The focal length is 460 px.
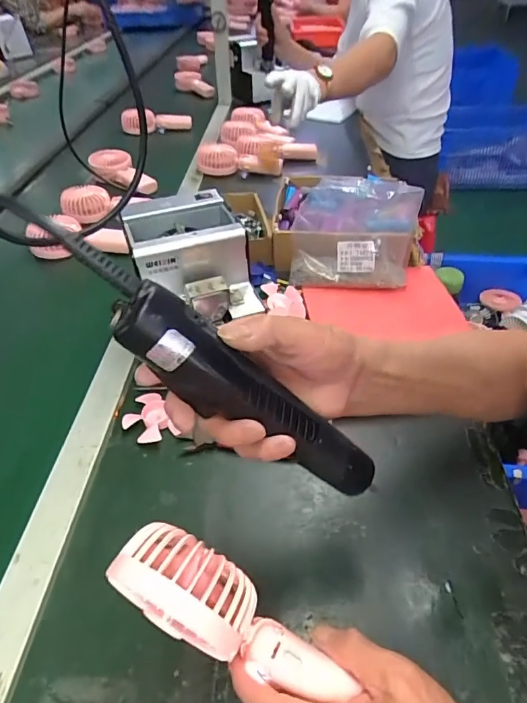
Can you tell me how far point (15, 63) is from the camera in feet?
5.899

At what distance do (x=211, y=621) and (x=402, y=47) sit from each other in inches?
44.04

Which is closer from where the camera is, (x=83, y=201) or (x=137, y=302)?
(x=137, y=302)

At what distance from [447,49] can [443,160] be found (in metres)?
1.081

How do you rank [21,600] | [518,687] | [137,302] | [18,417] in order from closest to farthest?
[137,302], [518,687], [21,600], [18,417]

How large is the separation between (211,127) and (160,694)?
3.824ft

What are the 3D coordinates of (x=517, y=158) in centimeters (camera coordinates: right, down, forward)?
(121.7, -92.2, 219.1)

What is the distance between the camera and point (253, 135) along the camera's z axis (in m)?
1.002

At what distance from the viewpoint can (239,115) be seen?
1.068 m

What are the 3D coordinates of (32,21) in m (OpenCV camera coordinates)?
(-1.042, -1.482, 2.122)

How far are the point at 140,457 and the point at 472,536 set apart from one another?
0.320 meters

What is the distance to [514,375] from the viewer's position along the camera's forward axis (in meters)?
0.376

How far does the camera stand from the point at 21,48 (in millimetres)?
1768

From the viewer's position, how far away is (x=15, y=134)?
4.130ft

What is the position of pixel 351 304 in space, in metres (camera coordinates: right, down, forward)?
(0.126, -0.067, 0.652)

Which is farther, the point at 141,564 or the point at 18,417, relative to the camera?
the point at 18,417

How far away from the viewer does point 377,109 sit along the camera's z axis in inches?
45.18

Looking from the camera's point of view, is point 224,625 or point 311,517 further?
point 311,517

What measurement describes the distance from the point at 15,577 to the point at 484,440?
44.3 cm

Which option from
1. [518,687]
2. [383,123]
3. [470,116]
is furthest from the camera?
[470,116]

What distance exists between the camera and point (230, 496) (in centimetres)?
42.5

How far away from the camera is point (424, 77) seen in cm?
105.1

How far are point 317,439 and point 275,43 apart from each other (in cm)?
123.2
